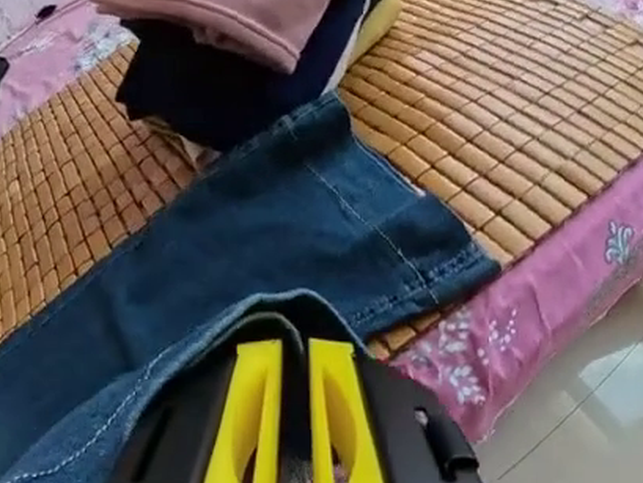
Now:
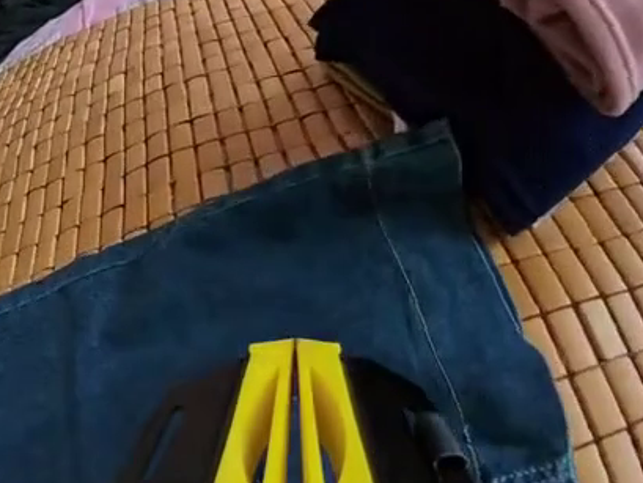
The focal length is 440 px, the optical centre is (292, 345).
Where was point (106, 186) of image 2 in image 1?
[24, 257]
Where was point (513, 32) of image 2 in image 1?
[218, 55]
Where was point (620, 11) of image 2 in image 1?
[255, 14]
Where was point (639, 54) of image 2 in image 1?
[281, 30]
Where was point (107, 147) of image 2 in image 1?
[18, 231]
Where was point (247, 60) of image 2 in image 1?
[98, 139]
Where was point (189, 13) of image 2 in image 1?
[52, 118]
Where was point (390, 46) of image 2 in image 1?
[162, 96]
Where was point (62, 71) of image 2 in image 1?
out of view
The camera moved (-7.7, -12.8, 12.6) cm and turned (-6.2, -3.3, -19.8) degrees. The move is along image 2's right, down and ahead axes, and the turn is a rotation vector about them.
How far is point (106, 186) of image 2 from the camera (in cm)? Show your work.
Match in image 1: (24, 257)
Lens distortion: too large to triangulate
Estimated depth ~ 37.9 cm
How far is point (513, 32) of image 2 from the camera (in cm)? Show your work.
Match in image 1: (218, 55)
Lens distortion: too large to triangulate
Estimated depth ~ 20.1 cm
